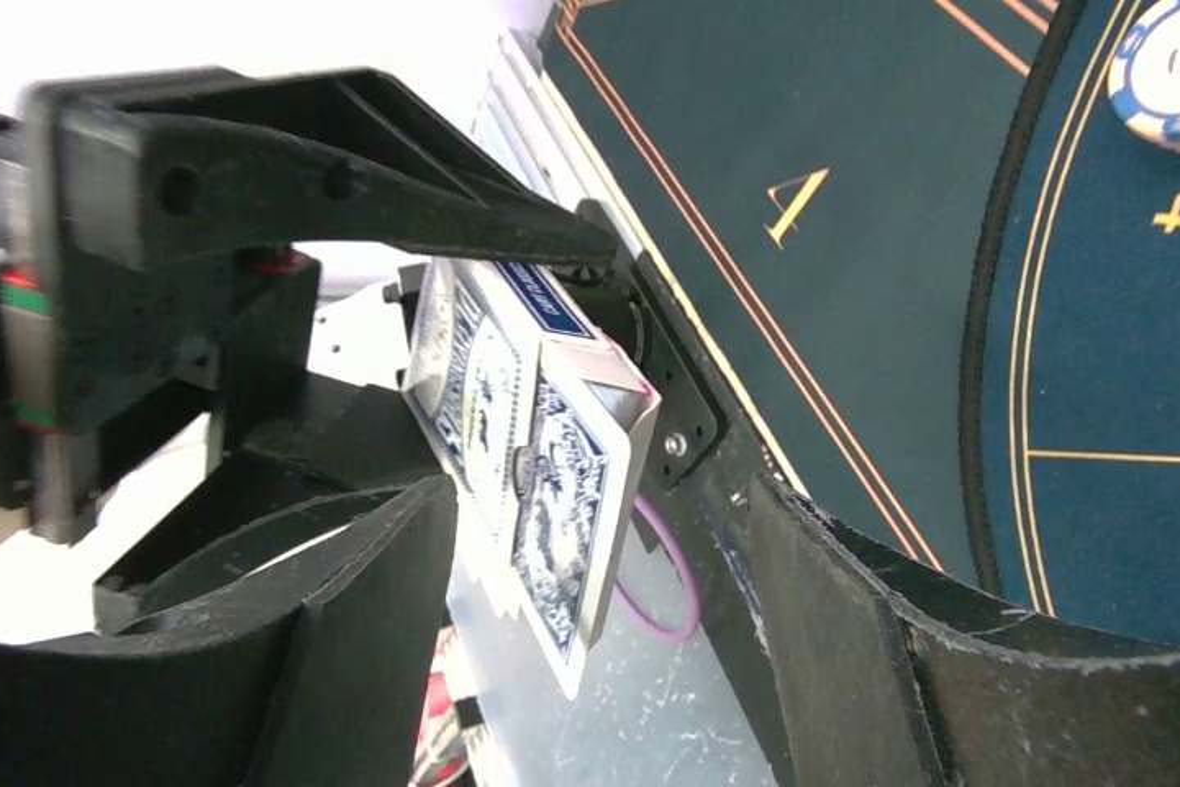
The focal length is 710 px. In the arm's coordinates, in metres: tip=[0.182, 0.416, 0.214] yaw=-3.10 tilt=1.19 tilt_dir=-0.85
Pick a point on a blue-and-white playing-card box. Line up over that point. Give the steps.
Blue-and-white playing-card box: at (530, 394)
Where the gripper would land: (593, 529)
Gap right in the image ~ -0.010 m
Gap up in the image ~ 0.027 m
Image right, in the arm's axes = (cos(yaw), sin(yaw)) = (cos(-3.10), sin(-3.10)) = (-0.999, -0.042)
Image up, in the arm's axes = (-sin(yaw), cos(yaw)) = (0.042, -0.999)
Move = gap right * image right + gap up * image up = -0.010 * (-0.999, -0.042) + 0.027 * (0.042, -0.999) = (0.011, -0.027) m
Goal = tip + move = (0.182, 0.416) + (0.011, -0.027) = (0.193, 0.389) m
Length of the move = sqrt(0.011**2 + (-0.027)**2) = 0.029 m
Lined up before moving (within 0.02 m)? 0.029 >= 0.02, so no
